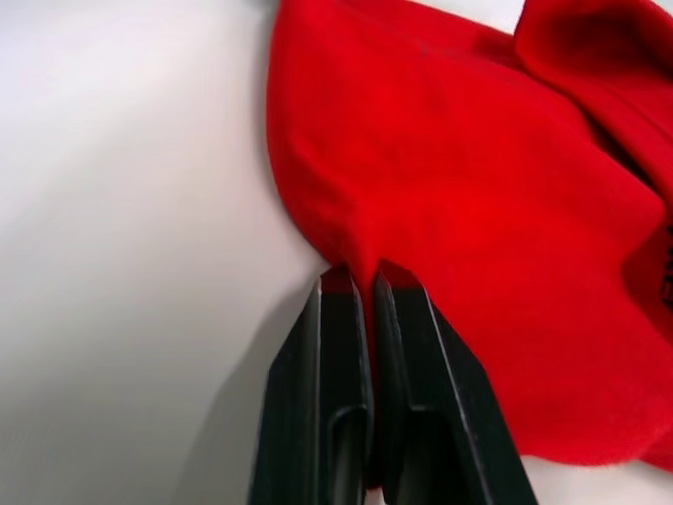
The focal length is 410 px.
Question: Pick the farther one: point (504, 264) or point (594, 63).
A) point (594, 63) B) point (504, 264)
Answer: A

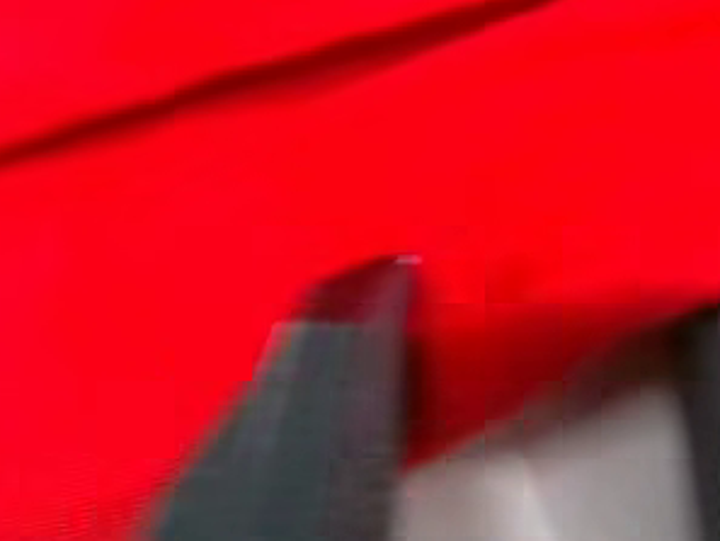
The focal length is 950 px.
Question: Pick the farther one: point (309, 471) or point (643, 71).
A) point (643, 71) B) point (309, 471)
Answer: A

